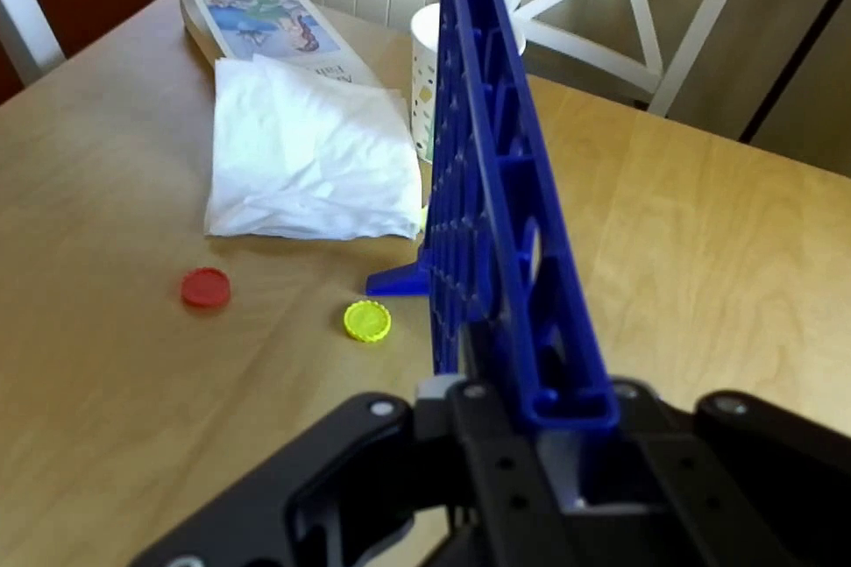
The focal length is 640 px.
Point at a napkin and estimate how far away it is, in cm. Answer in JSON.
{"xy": [316, 169], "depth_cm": 52.7}
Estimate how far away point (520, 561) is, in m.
0.075
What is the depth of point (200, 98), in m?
0.582
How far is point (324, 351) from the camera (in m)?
0.428
